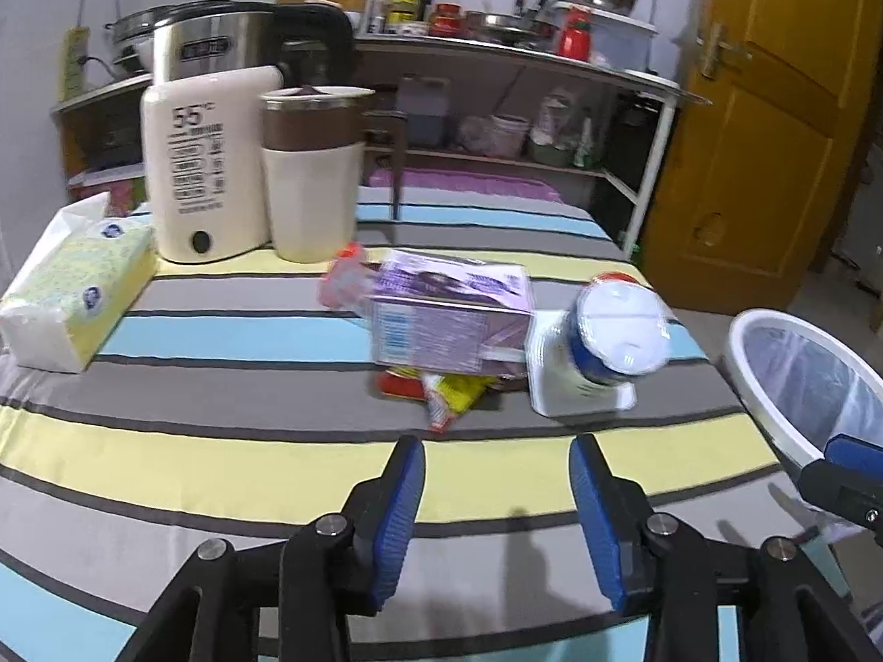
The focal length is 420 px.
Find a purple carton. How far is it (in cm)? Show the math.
Pixel: (447, 324)
Edges: (371, 306), (528, 325)
Size in the image = sqrt((528 - 371)^2 + (325 - 306)^2) = 158 px
Real size ≈ 6.8 cm
Depth = focal length * real size / size in the image = 420 * 6.8 / 158 = 18.1 cm
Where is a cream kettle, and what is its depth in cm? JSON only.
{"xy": [201, 167], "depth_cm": 24.4}
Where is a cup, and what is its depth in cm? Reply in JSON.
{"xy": [312, 167], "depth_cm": 26.1}
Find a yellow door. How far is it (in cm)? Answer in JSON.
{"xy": [768, 120], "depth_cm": 98.1}
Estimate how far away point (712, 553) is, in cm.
6.9
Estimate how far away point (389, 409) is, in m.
0.208
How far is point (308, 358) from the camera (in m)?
0.226
